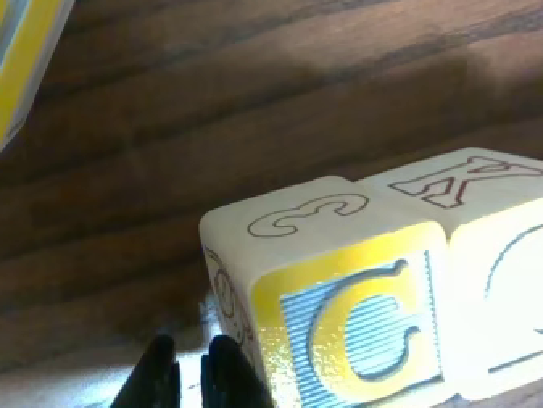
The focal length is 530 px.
| camera depth of point <471, 299> | 8.3 cm |
| 3D distance between point <213, 220> and point <300, 158> | 2.1 cm |
| camera-to-point <332, 154> distance | 10.3 cm |
| point <103, 73> depth | 8.4 cm |
| direct distance point <471, 299>–point <377, 168> | 3.3 cm |
